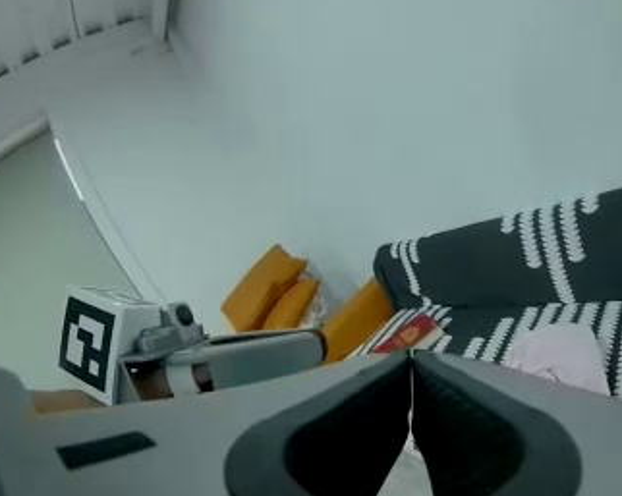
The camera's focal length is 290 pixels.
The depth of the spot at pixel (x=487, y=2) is 0.48 metres.
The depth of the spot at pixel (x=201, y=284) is 1.92 metres.
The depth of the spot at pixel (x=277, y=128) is 1.54 metres.
